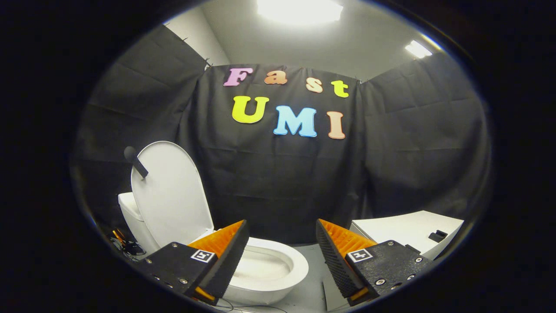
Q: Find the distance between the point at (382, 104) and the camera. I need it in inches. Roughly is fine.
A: 39 inches
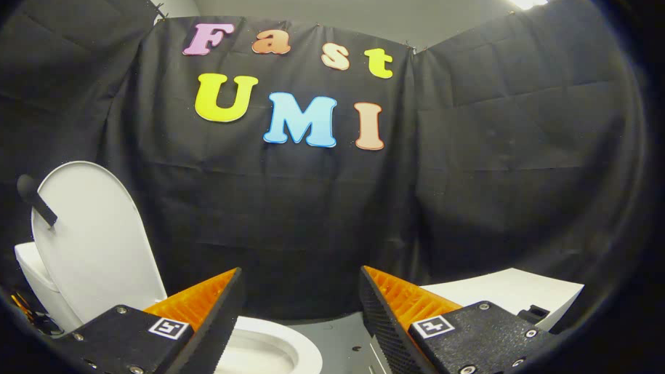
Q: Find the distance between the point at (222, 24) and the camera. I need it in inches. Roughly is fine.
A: 39 inches
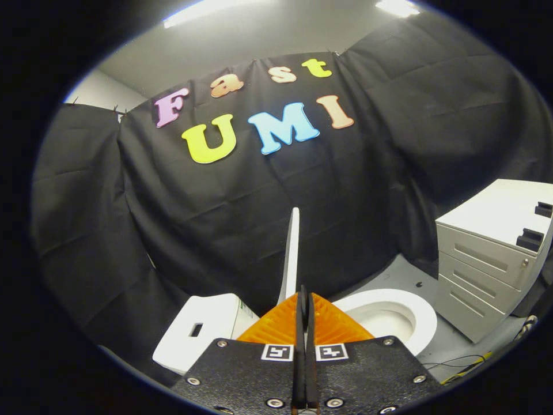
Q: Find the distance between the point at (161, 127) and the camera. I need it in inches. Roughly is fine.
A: 38 inches
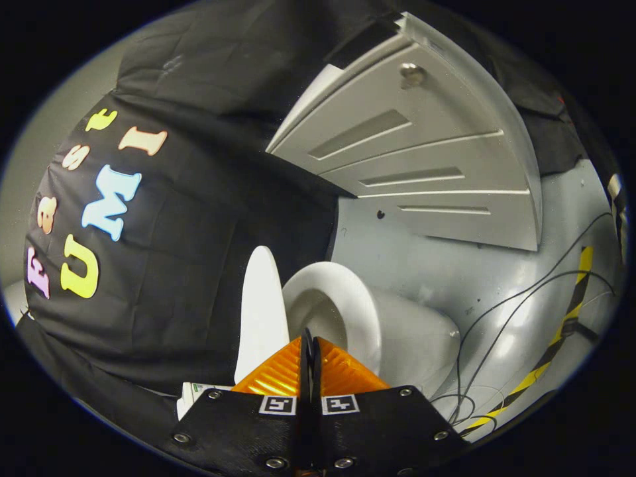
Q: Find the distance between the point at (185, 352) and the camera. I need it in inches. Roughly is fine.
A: 26 inches
